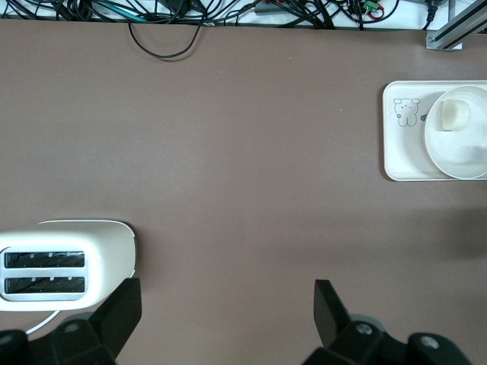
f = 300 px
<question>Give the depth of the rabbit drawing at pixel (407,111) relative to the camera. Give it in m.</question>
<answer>about 0.659 m</answer>
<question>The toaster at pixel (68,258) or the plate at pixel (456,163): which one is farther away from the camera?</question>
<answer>the plate</answer>
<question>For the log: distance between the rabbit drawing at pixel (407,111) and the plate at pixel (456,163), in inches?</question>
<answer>about 6.4 in</answer>
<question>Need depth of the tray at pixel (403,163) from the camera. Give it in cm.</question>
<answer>about 65.7 cm</answer>
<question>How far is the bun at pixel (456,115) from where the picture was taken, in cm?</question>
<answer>about 64.0 cm</answer>
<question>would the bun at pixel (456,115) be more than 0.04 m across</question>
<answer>yes</answer>
